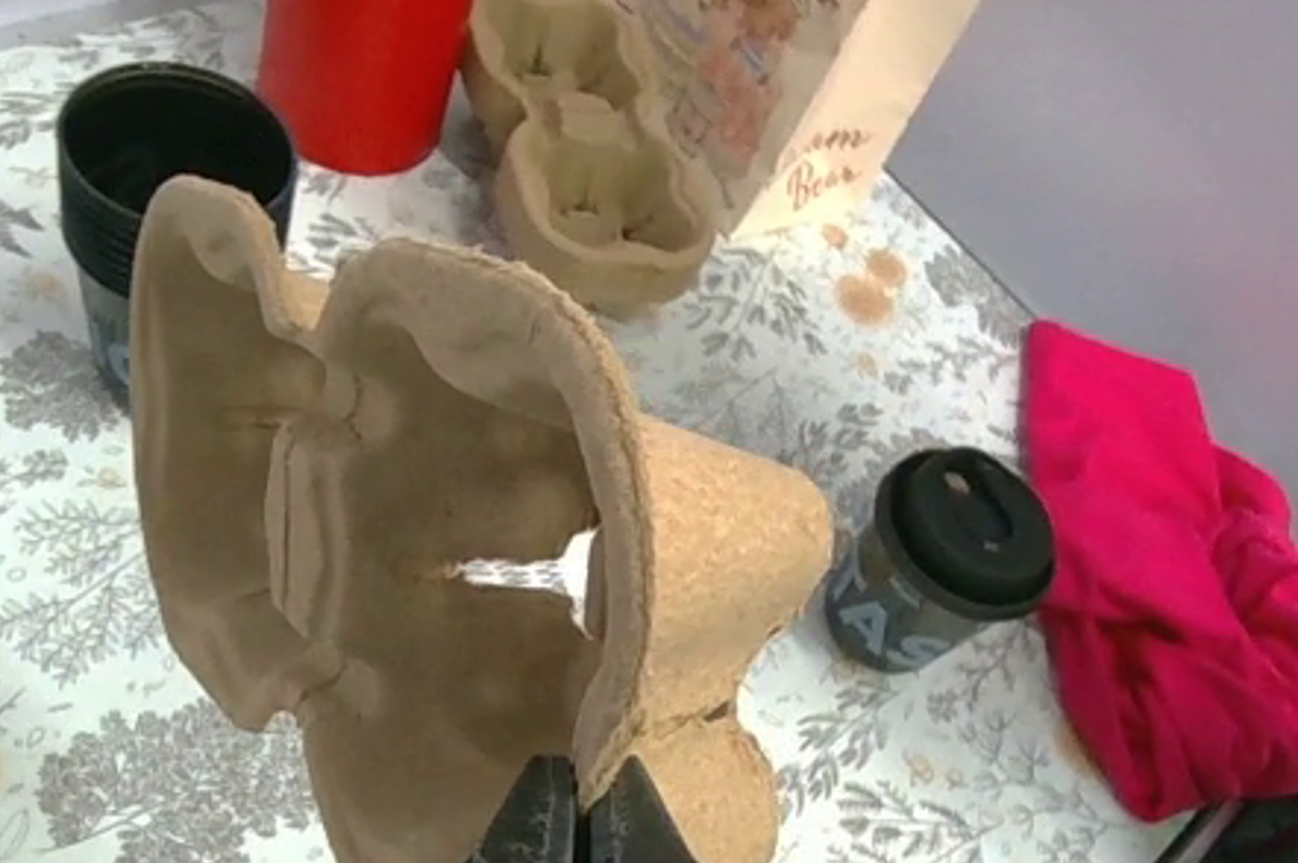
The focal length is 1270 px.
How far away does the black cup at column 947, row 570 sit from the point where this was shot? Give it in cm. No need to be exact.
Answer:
55 cm
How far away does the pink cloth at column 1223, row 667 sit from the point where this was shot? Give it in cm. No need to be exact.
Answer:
66 cm
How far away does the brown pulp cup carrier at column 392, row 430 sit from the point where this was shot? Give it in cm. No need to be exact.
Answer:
17 cm
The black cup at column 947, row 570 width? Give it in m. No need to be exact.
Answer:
0.11 m
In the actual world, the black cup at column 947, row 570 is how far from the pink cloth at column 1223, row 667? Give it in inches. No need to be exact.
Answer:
8 in
